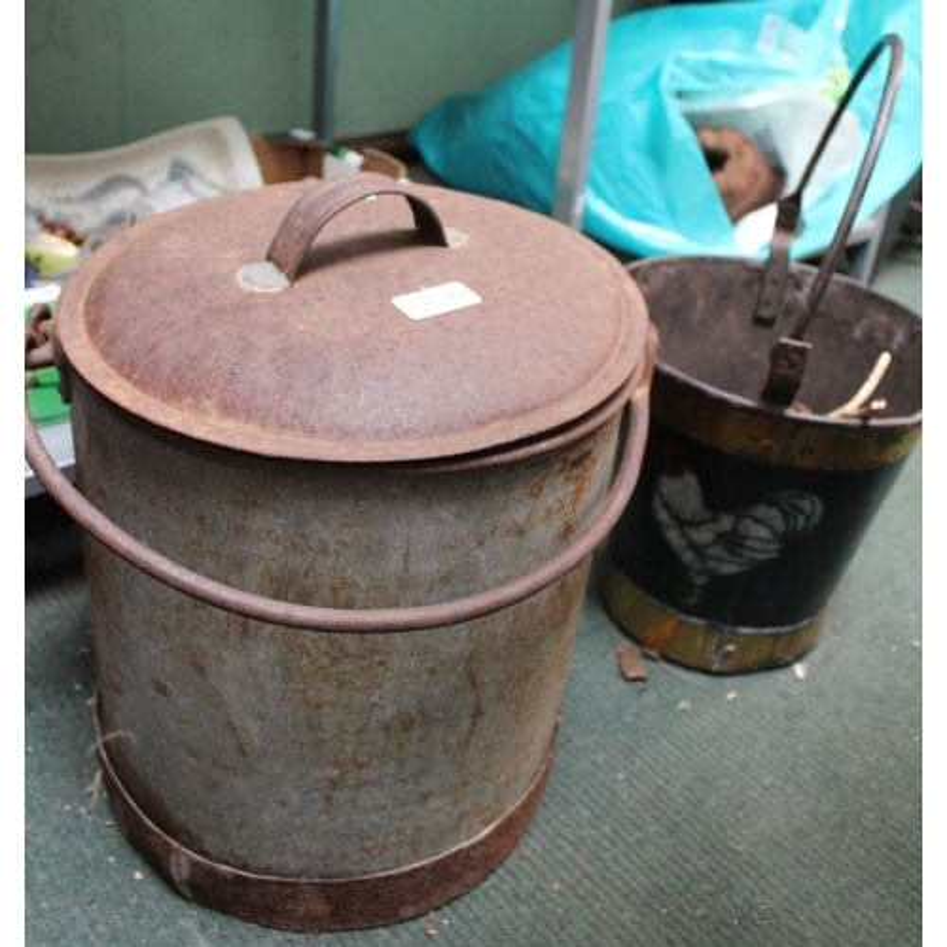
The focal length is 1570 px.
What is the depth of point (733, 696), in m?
1.27
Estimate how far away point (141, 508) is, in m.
0.91
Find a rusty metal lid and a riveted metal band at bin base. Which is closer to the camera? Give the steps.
Rusty metal lid: at (353, 322), depth ≈ 90.2 cm
Riveted metal band at bin base: at (322, 891), depth ≈ 102.5 cm
Depths: 90.2 < 102.5
Closer: rusty metal lid
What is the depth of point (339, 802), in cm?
98.8
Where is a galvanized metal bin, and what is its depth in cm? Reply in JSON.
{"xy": [339, 533], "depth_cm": 87.8}
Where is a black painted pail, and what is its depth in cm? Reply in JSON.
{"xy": [762, 446], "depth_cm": 114.8}
